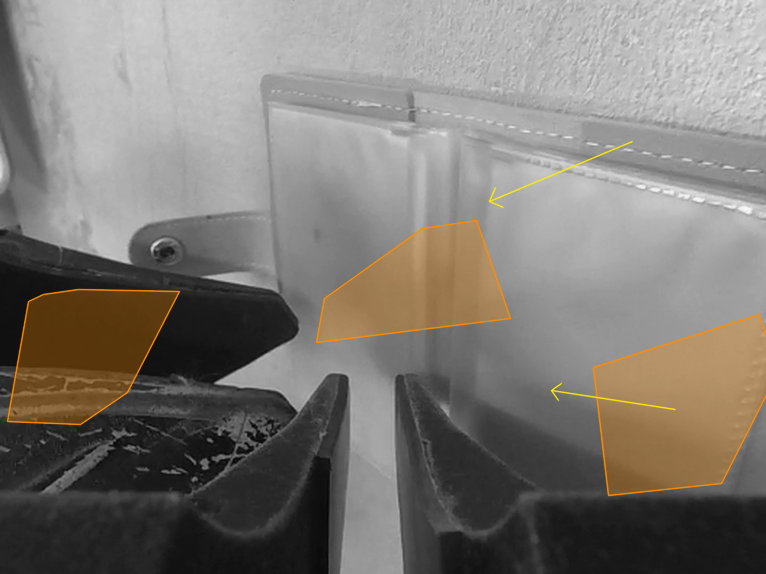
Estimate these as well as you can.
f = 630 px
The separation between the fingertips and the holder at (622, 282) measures 7cm.
